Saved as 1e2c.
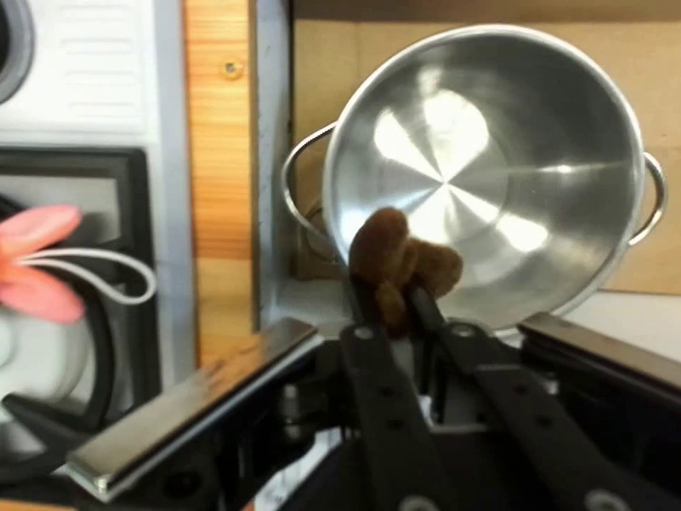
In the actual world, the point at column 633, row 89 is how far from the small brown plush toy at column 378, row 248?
Looks like 16.6 centimeters.
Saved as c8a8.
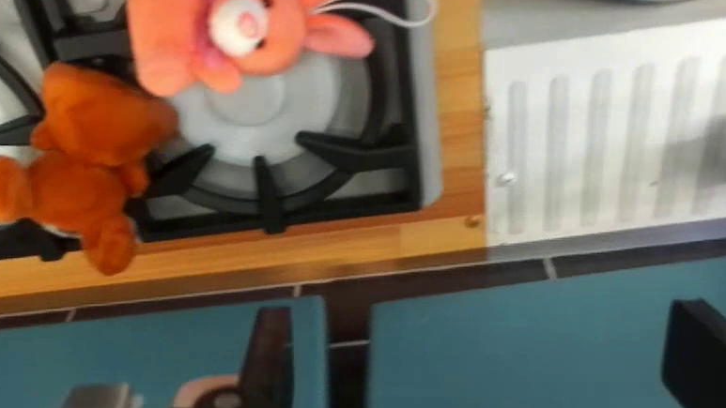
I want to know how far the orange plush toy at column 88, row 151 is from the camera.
Depth: 27.9 centimeters.
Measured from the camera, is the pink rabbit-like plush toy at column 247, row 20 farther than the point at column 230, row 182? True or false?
false
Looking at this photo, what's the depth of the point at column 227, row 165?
I'd estimate 30.8 centimeters.
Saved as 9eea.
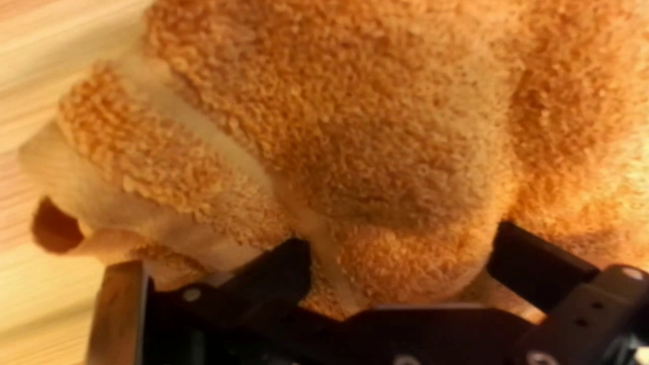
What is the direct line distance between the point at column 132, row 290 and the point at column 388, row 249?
Estimated: 8.1 centimeters.
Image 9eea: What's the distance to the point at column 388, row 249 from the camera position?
About 13.2 centimeters from the camera.
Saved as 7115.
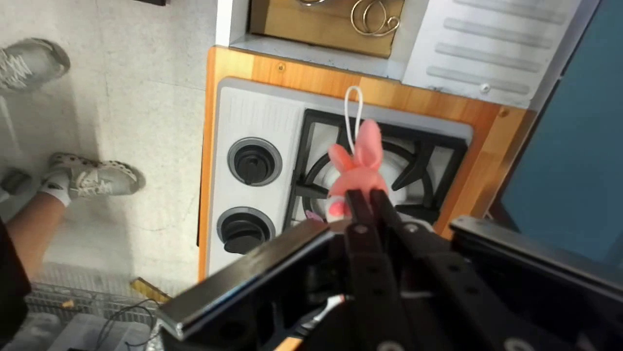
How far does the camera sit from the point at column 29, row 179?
About 102.7 centimeters.
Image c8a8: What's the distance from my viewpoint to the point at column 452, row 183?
33.4 centimeters.
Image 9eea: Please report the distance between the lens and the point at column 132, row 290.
9.7 centimeters or so.
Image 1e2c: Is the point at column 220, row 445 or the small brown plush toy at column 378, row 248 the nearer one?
That would be the point at column 220, row 445.
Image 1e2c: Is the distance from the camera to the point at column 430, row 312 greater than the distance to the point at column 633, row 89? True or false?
false
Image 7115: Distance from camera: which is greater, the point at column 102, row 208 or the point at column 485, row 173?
The point at column 102, row 208, I'd say.
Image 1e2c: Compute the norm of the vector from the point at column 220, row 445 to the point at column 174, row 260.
It's about 9.1 centimeters.
